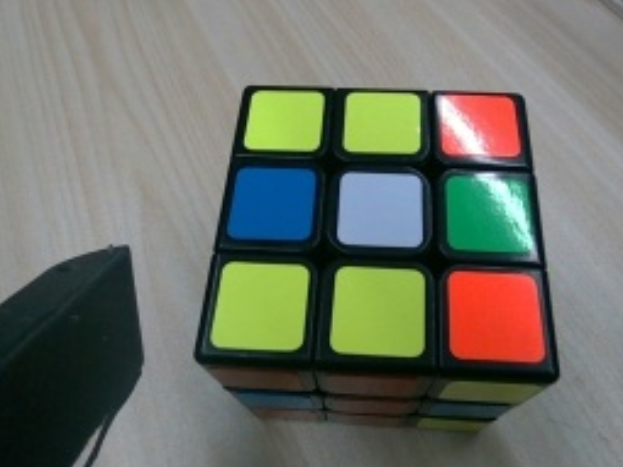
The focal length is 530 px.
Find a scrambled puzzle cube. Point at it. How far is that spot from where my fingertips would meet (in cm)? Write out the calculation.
Where the fingertips would meet: pixel (387, 258), depth ≈ 11.2 cm
Scrambled puzzle cube: pixel (377, 319), depth ≈ 8.7 cm
Ahead = object depth - fingertip depth = 8.7 - 11.2 = -2.5 cm
Right of the fingertips ≈ -0.4 cm
Down from the fingertips ≈ 0.9 cm
Straight-line distance = sqrt(ahead^2 + right^2 + down^2) = sqrt((-2.5)^2 + (-0.4)^2 + 0.9^2) = 2.7 cm
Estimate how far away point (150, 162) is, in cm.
17.0
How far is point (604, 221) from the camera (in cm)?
15.6
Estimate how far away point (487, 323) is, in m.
0.09
